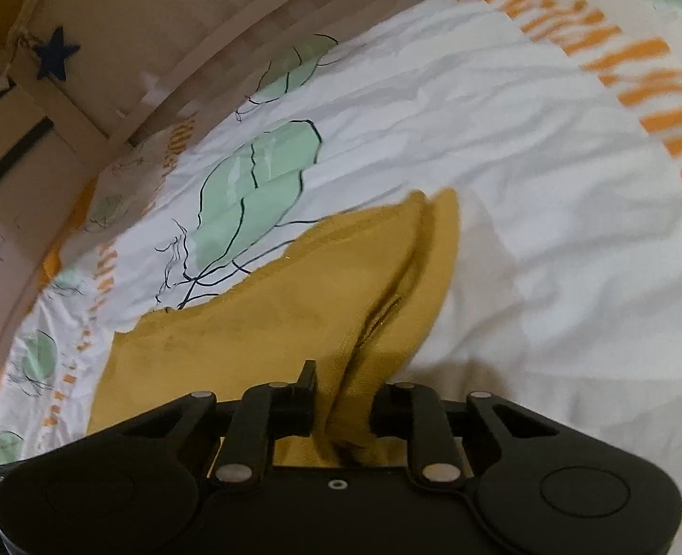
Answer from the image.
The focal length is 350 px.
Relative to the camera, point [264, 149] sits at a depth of 42.0 centimeters.
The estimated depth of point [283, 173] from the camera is 36.7 centimeters.
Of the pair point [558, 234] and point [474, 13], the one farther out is point [474, 13].
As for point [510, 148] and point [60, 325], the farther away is point [60, 325].
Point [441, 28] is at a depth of 35.9 centimeters.
